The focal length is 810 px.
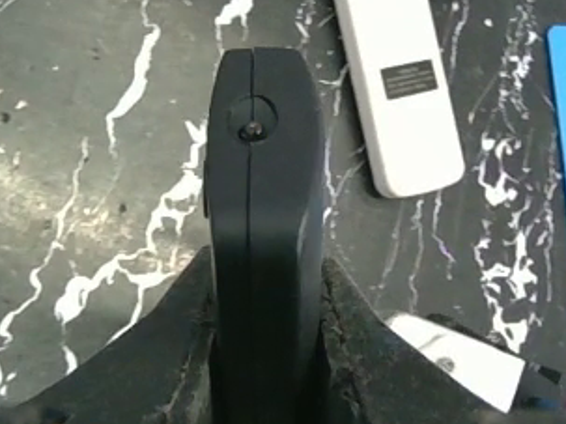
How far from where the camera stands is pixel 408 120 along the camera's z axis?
1.389 feet

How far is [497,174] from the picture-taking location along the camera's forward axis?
18.80 inches

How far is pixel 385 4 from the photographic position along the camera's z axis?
0.421m

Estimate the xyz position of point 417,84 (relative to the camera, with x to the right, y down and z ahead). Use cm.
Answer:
(7.2, -6.8, 42.7)

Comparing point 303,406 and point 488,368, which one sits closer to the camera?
point 303,406

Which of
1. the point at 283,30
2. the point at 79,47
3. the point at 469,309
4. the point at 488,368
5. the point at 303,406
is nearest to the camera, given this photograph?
the point at 303,406

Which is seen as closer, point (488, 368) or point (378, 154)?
point (488, 368)

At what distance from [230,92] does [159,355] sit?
3.3cm

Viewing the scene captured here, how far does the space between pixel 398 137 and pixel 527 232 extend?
4.76 inches

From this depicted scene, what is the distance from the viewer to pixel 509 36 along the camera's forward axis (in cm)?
48.9

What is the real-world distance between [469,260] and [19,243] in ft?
0.820

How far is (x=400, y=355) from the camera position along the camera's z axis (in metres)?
0.099

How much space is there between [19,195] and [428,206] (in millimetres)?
221

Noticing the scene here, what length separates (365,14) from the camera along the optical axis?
414 mm

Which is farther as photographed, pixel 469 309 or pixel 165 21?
pixel 469 309

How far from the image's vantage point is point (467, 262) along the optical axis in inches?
18.15

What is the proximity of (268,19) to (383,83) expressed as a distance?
6.8 centimetres

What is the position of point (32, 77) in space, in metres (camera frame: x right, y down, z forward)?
(-0.107, -0.058, 0.344)

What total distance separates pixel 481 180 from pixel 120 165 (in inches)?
8.55

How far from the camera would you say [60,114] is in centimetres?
34.9

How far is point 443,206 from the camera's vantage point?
455 mm

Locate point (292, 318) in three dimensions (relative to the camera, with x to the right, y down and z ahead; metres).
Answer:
(0.001, 0.013, 0.097)

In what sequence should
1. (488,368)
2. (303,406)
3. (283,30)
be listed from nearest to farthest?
1. (303,406)
2. (488,368)
3. (283,30)
